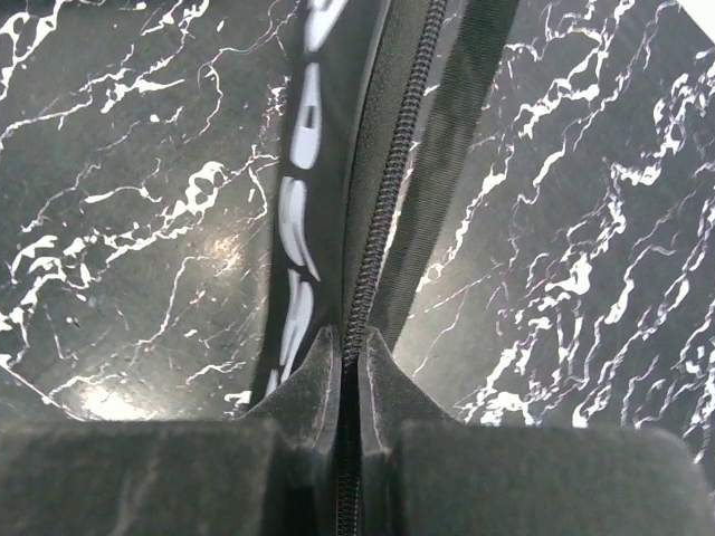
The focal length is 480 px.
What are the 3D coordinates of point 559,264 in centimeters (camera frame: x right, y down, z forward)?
(19.0, -0.4, 45.4)

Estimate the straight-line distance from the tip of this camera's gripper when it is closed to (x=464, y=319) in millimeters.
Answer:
285

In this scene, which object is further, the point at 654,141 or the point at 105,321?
the point at 654,141

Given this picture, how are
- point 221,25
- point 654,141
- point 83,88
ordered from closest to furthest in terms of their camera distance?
point 83,88, point 221,25, point 654,141

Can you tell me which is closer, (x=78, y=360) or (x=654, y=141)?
(x=78, y=360)

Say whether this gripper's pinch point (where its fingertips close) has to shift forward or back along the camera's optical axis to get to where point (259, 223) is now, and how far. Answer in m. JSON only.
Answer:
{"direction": "forward", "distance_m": 0.228}

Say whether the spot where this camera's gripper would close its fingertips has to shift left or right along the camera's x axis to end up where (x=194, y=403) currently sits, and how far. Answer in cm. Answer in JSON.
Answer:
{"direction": "left", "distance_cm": 11.6}

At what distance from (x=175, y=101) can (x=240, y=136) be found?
2.15 inches

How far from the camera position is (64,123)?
1.131 feet

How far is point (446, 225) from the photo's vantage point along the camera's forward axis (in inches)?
16.68

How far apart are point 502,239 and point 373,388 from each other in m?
0.372

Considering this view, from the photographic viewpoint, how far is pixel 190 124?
371mm

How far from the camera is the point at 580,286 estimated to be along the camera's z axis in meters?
0.457

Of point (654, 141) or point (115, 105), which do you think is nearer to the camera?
point (115, 105)

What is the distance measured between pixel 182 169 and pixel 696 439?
1.782 feet

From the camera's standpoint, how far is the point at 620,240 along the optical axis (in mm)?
479

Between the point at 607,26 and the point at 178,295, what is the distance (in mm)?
509

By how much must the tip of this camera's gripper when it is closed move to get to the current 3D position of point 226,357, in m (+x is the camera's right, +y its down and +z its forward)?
(-0.095, 0.045, 0.208)

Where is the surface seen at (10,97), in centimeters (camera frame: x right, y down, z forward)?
(-24.4, -12.0, 33.7)

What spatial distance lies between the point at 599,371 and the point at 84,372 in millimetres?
434

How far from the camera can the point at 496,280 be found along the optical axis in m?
0.432

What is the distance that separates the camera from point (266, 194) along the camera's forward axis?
0.381m

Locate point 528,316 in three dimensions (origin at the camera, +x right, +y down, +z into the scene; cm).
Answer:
(15.5, 4.4, 43.7)

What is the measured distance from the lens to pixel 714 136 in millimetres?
538

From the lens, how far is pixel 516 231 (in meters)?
0.445

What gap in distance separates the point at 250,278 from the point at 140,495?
346 mm

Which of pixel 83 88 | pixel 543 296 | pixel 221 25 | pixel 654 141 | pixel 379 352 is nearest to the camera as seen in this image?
pixel 379 352
